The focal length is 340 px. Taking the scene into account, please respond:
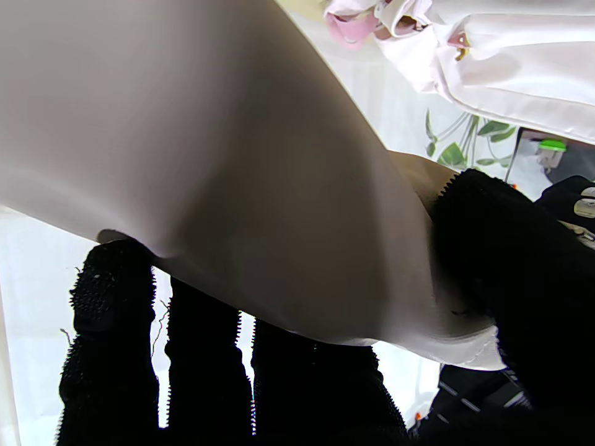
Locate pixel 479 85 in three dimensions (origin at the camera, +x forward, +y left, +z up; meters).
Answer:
(0.455, -0.238, 0.180)

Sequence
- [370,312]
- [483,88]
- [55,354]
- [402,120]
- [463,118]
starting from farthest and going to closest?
[463,118] → [402,120] → [483,88] → [55,354] → [370,312]

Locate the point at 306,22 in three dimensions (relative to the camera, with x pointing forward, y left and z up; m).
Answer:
(0.475, -0.012, 0.281)

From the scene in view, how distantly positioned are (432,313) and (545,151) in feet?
10.620

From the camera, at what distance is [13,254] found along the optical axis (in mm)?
345

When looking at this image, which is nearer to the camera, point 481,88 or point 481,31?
point 481,31

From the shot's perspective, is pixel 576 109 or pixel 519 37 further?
pixel 576 109

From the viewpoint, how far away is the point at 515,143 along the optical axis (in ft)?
3.261

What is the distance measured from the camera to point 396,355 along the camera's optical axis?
1056 millimetres

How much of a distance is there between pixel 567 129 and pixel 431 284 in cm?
49.5

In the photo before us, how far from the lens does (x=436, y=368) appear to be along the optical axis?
4.145 ft

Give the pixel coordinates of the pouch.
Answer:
(199, 155)

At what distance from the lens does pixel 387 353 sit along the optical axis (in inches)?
39.83

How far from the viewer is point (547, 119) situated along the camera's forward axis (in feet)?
1.484

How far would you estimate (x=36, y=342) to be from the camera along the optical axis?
0.374 metres

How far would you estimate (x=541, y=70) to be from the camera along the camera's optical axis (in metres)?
0.385

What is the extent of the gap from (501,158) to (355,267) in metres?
1.089

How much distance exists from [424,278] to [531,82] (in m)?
0.437
